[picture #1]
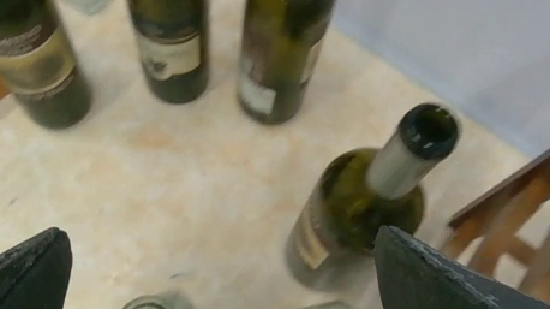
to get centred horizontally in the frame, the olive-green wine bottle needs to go right.
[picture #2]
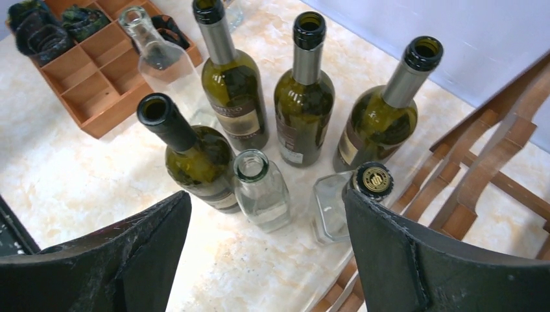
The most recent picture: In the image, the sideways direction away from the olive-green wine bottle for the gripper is left.
